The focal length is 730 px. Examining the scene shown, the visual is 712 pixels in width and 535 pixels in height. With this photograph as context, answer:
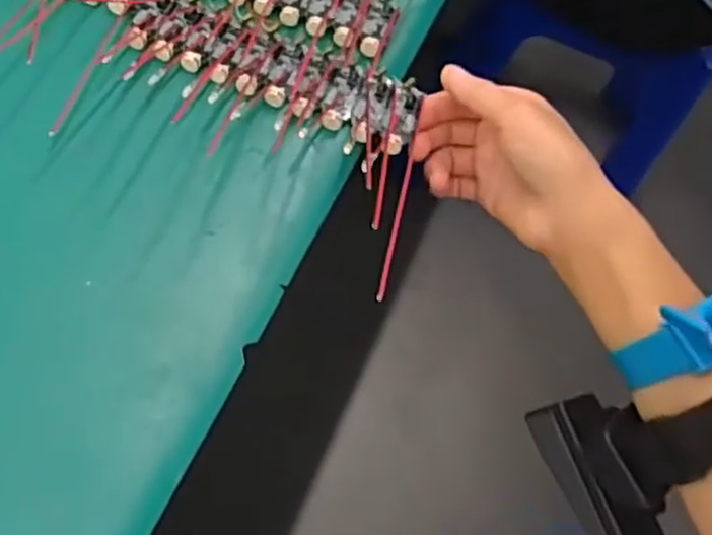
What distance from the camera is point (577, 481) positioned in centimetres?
35.1

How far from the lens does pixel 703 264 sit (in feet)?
4.77

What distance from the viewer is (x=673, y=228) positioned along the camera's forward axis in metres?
1.46

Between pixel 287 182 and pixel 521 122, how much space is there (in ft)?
0.38

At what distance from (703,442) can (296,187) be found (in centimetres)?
19.9

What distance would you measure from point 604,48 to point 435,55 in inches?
8.22

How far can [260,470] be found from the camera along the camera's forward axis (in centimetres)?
107.2

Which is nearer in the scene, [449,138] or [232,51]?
[232,51]

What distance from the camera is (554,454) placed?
36.0 centimetres

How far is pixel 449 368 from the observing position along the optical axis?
3.798ft

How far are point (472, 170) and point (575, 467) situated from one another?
0.518 ft

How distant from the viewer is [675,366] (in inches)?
13.13

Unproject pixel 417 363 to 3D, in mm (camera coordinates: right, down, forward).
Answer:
(87, 141, 1163)

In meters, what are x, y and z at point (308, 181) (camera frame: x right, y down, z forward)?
(-0.024, -0.043, 0.357)

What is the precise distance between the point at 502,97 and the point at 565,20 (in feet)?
1.95

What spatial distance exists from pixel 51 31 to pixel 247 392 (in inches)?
30.95

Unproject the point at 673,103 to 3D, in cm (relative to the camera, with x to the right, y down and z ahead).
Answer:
(40.4, -21.7, 98.7)

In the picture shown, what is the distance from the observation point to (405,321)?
117.1 centimetres

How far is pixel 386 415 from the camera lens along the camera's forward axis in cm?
110.5
